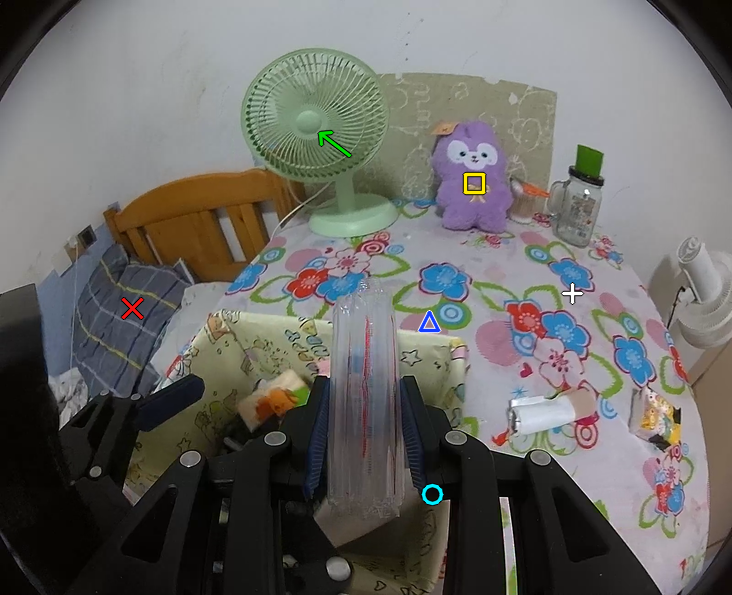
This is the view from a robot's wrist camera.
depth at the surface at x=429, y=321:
31.4 cm
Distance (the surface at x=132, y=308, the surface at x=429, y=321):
86.5 cm
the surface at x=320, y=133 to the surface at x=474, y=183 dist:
25.9 cm
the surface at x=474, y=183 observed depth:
40.9 cm
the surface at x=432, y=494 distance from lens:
6.5 cm
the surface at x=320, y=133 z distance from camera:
31.9 cm
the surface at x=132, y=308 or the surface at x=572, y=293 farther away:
the surface at x=132, y=308
